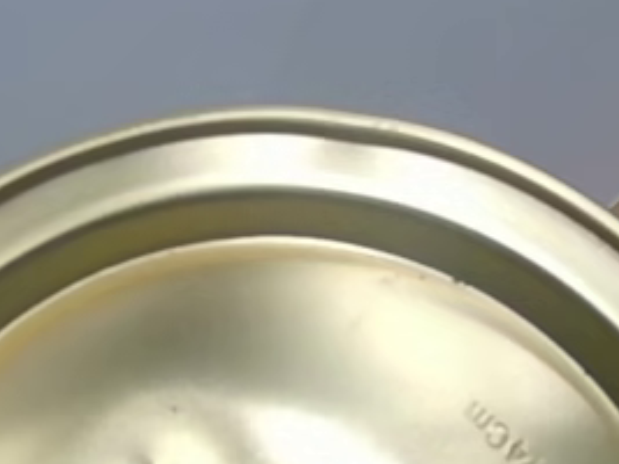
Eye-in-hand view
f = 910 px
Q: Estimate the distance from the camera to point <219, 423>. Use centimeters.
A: 14.1
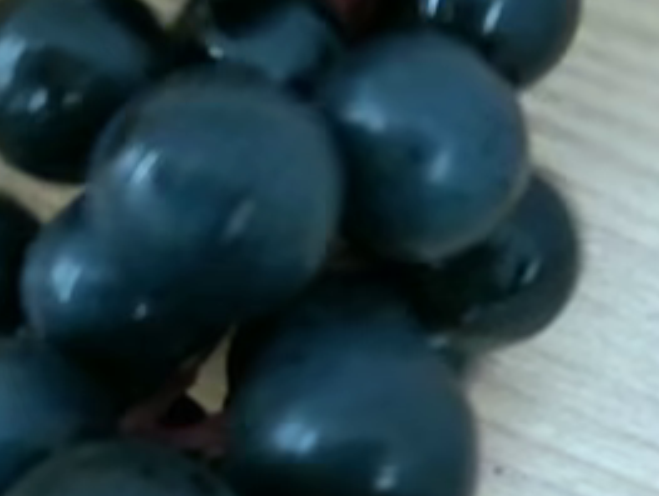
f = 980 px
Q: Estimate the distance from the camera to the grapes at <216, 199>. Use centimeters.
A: 7.9
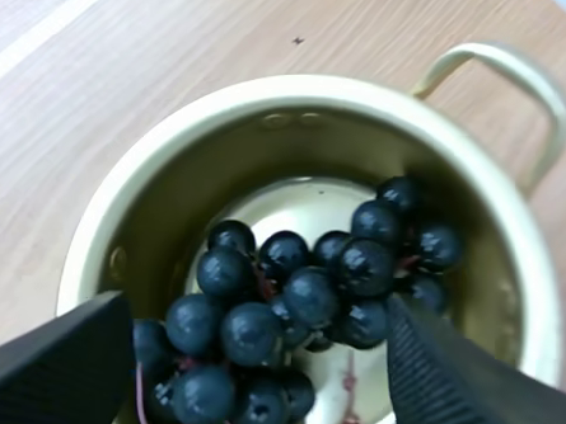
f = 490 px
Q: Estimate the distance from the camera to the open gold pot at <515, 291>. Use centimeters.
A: 15.8
